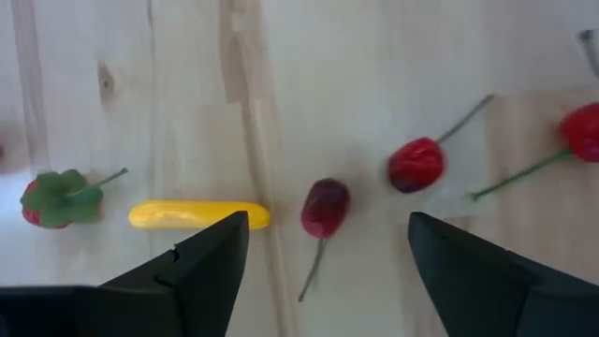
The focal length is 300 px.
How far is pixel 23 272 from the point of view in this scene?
15.6cm

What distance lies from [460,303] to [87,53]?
0.191 metres

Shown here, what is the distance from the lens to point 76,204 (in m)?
0.141

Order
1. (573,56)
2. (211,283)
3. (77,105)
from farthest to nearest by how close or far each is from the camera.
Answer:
(77,105), (573,56), (211,283)

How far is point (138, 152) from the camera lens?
148 mm

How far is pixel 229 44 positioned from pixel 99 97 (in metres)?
0.072

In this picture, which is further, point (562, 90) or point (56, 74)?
point (56, 74)

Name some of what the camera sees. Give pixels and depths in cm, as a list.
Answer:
- cherry (326,206): 12.2 cm

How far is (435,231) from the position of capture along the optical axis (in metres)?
0.088

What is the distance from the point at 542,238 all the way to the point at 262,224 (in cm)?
11.9

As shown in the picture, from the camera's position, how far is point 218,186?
143 mm

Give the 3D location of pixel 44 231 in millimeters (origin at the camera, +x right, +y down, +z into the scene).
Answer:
(-133, 31, 155)

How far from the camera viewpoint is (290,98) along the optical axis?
0.456 feet

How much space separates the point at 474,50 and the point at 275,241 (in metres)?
0.121

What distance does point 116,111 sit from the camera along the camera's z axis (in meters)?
0.150

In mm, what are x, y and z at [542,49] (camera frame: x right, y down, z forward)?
(101, -51, 126)

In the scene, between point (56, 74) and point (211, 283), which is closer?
point (211, 283)

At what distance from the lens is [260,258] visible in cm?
14.1
